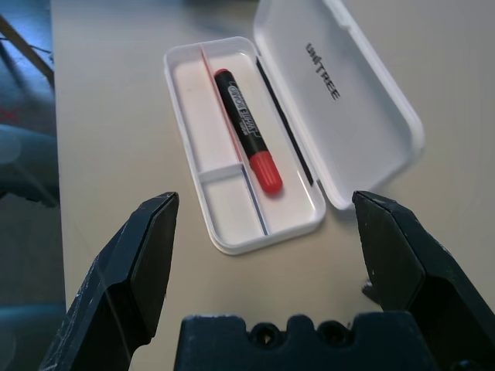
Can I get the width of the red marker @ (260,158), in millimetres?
17 millimetres
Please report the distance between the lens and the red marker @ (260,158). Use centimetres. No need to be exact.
23 centimetres
